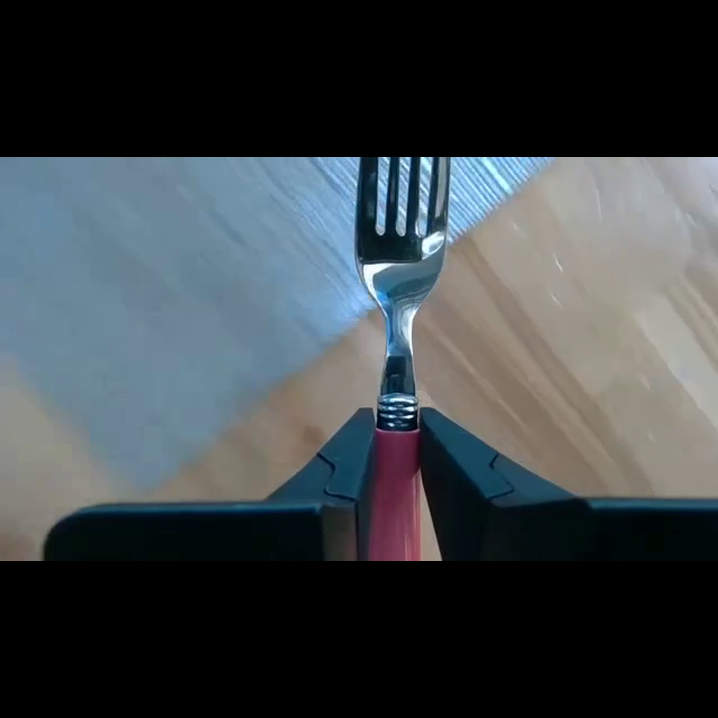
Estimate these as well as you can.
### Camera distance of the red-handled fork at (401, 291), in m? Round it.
0.10 m.

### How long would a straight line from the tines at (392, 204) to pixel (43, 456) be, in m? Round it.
0.15 m.

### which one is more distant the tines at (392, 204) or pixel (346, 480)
The tines at (392, 204).

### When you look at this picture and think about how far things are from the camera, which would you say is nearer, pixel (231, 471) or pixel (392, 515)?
Pixel (392, 515).

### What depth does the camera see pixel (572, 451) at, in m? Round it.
0.15 m.

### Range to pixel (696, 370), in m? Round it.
0.15 m.

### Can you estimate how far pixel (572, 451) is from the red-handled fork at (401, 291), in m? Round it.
0.10 m.

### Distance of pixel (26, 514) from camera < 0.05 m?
No.

